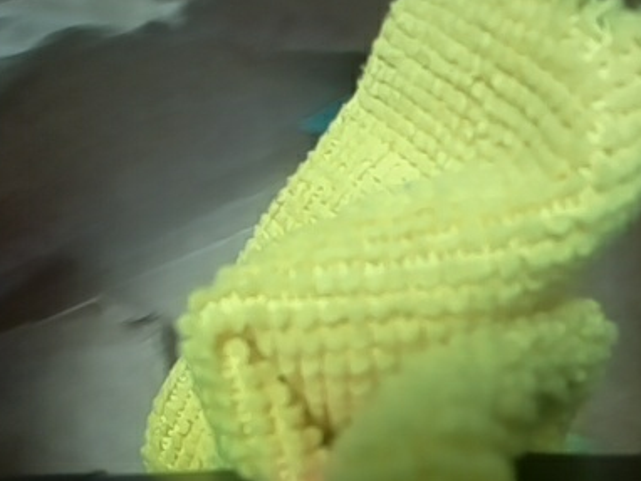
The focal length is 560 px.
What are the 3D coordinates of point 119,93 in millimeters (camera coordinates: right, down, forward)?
(-58, -42, 165)

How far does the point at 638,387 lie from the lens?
0.580 ft

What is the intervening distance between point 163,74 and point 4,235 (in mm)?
72

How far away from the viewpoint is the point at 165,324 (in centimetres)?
18.4

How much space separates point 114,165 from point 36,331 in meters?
0.061

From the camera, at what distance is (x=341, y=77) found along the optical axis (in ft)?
0.609

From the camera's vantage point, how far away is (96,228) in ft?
0.625

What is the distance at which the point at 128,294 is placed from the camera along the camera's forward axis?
189mm

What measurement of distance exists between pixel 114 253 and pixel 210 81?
6.6 cm

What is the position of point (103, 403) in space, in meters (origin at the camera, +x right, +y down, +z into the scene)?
(-0.072, 0.053, 0.179)

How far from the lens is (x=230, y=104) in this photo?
0.611 ft

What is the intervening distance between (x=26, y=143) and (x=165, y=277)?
60 mm

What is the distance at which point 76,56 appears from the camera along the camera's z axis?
121 mm

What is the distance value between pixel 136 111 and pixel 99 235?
0.045 metres

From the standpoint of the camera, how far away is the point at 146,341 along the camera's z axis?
18.2 cm

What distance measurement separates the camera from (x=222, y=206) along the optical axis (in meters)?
0.198

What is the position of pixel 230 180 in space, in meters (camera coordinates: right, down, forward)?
(-0.031, -0.021, 0.197)
